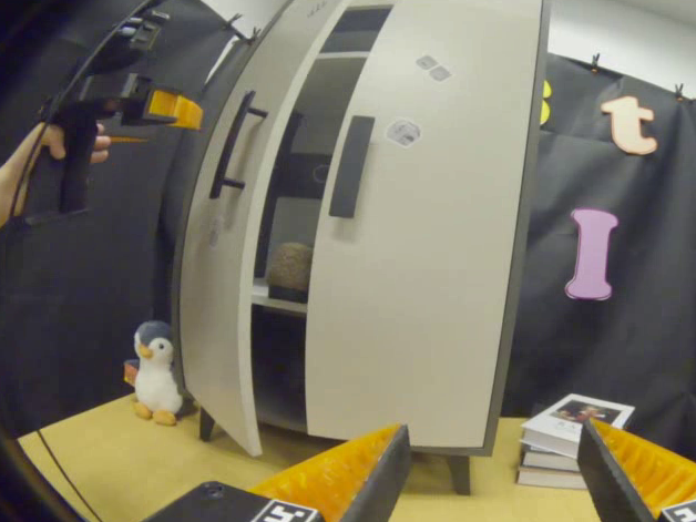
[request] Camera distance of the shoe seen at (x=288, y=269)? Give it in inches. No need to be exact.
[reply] 19in
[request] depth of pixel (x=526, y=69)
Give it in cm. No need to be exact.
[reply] 41cm
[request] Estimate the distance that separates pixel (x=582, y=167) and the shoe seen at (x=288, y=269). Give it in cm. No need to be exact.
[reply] 92cm
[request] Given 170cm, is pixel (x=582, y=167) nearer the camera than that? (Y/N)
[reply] Y
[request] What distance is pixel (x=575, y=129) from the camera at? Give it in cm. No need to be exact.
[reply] 90cm
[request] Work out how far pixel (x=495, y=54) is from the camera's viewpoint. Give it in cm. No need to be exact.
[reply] 42cm
